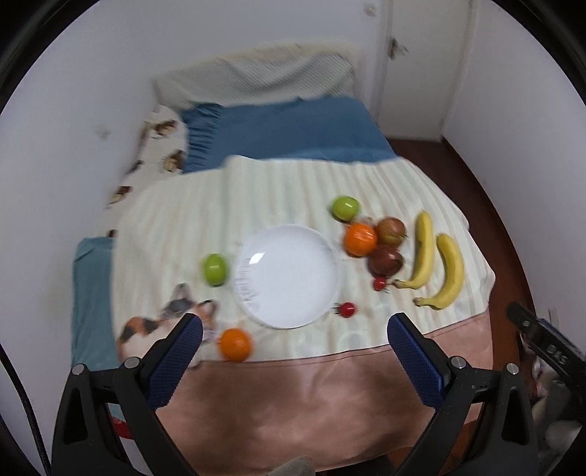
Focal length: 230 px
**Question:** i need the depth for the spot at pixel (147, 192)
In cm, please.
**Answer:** Looks like 42.6 cm.

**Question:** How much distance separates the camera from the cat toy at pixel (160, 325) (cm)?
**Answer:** 29.4 cm, roughly.

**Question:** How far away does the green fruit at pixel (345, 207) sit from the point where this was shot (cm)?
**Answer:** Estimated at 36.7 cm.

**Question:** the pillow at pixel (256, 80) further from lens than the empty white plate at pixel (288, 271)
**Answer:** yes

